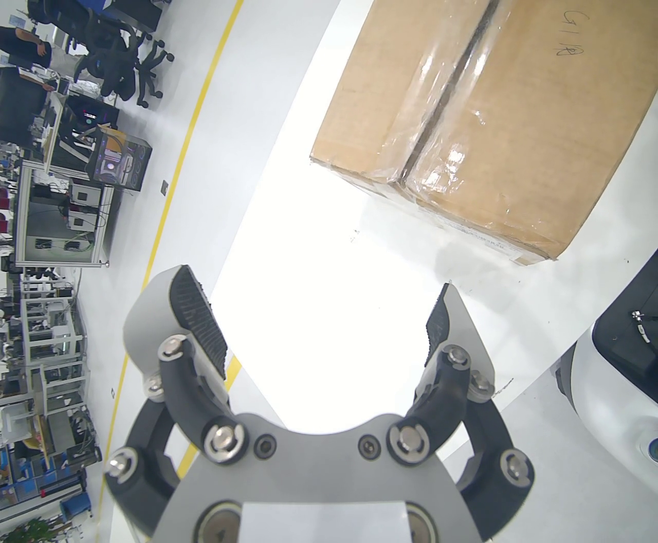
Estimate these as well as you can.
What's the depth of the box at <477, 118> in this frame? -> 0.18 m
I need to know: is the point at <258, 410> over 3 m from the camera? -> No
How far into the scene is the point at <74, 253>, counting from the camera? -> 2.77 m
Tell me how far into the scene the point at <107, 168> sits, measured from the camera. -> 2.18 m
Between the point at <177, 83> and the point at <131, 104>, which is nearer the lens? -> The point at <177, 83>
Looking at this photo, is the point at <224, 305> farther from the camera than the point at <364, 196>? -> Yes
